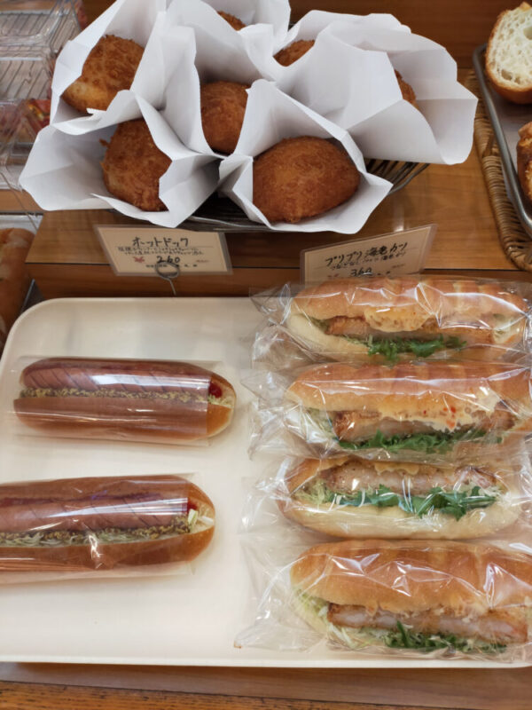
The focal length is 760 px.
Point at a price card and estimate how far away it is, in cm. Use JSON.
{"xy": [164, 250], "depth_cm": 55.2}
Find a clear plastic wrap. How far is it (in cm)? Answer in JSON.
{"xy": [122, 399], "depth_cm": 52.7}
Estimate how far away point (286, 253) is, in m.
0.563
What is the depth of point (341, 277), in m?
0.556
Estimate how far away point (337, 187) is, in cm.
51.7
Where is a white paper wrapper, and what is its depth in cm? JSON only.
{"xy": [82, 171], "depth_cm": 54.5}
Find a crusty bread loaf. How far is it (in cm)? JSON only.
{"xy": [389, 515], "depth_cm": 48.2}
